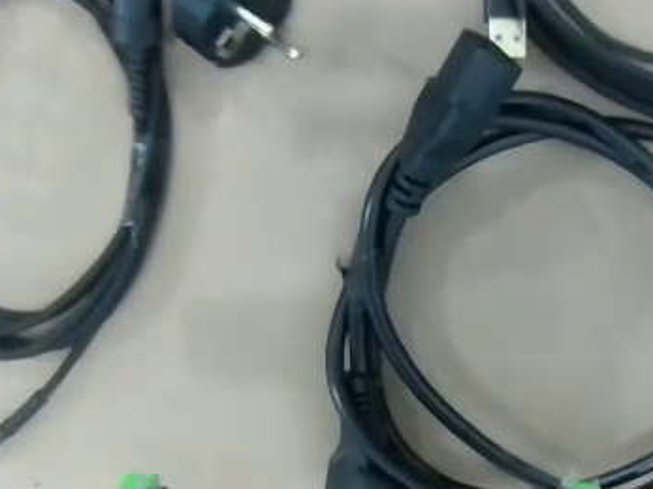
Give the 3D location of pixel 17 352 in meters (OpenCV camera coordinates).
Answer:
(-0.126, 0.041, 0.257)

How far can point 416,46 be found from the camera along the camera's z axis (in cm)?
22.8

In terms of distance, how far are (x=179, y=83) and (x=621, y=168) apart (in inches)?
6.31

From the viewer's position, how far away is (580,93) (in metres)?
0.22

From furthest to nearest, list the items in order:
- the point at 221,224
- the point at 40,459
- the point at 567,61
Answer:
the point at 40,459 → the point at 221,224 → the point at 567,61

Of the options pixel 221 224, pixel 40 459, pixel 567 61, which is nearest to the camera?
pixel 567 61

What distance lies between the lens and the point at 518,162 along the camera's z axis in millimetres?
226

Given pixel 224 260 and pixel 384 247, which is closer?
pixel 384 247

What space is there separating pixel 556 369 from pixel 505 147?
0.08m

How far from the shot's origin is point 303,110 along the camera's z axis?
237 mm

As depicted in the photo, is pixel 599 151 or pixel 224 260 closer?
pixel 599 151

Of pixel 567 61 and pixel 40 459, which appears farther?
pixel 40 459

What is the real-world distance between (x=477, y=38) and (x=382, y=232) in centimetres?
6.9

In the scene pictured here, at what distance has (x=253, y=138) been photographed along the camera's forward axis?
24.1cm

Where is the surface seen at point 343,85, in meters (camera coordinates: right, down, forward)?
(0.005, -0.055, 0.234)

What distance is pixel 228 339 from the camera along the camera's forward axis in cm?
25.2

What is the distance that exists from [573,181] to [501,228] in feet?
0.10

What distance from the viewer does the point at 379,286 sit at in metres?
0.22

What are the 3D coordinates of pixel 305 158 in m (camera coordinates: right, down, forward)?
(-0.008, -0.030, 0.239)

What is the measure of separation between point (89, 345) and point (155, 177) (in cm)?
7.6

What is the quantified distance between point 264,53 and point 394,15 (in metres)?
0.05

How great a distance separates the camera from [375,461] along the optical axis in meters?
0.22

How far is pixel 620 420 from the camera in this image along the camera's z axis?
231mm
